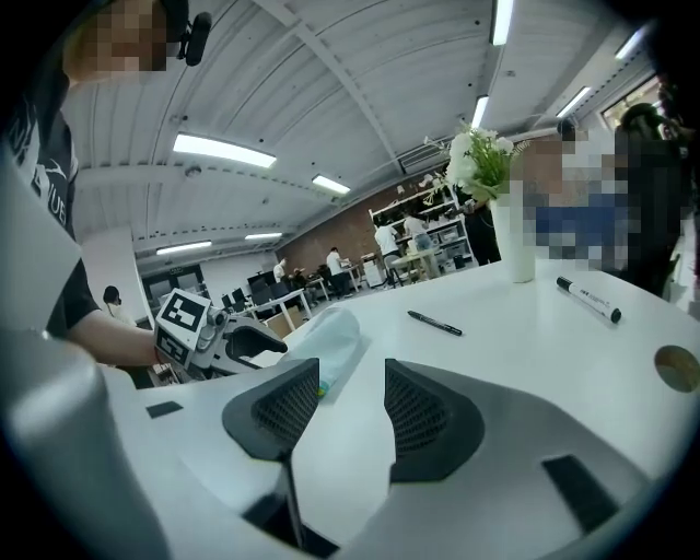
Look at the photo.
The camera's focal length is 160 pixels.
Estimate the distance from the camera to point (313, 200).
roughly 4.03 m
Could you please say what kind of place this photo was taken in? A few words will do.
An indoor workshop or office
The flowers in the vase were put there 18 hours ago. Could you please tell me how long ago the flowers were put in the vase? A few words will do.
18 hours ago
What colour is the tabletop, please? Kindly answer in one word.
White
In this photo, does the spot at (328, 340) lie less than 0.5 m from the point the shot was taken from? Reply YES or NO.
YES
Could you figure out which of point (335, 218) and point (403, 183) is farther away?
point (335, 218)
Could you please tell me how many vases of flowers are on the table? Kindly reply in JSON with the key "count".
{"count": 1}
